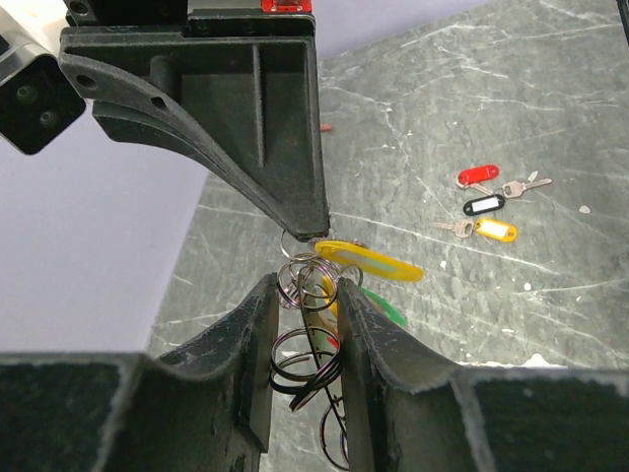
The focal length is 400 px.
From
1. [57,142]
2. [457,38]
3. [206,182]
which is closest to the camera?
[57,142]

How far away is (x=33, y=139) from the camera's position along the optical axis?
0.650ft

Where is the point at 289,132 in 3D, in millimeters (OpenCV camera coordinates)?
(-10, -42, 163)

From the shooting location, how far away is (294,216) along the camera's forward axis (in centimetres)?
15.4

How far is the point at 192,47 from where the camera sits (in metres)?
0.157

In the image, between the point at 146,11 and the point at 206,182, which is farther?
the point at 206,182

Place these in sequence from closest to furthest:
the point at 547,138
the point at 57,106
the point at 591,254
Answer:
the point at 57,106, the point at 591,254, the point at 547,138

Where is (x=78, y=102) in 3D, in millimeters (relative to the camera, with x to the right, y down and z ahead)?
(-125, -71, 208)

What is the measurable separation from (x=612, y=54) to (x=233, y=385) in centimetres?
64.5

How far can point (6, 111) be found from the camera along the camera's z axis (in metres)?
0.179

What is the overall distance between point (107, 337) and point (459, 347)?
20.88 inches

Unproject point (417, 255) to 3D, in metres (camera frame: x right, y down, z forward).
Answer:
(0.130, 0.024, 0.502)

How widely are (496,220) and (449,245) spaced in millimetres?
60

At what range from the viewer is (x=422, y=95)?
634 mm

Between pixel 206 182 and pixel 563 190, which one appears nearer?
pixel 563 190

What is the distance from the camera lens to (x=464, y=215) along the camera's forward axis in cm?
49.7

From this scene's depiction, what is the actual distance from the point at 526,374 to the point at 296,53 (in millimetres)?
159

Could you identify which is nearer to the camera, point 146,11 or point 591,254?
point 146,11

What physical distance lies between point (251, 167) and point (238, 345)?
3.54 inches

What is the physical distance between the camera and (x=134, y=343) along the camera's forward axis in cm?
66.7

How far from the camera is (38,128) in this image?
0.645 ft

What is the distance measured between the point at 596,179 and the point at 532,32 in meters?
0.281

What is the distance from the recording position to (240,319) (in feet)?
0.333
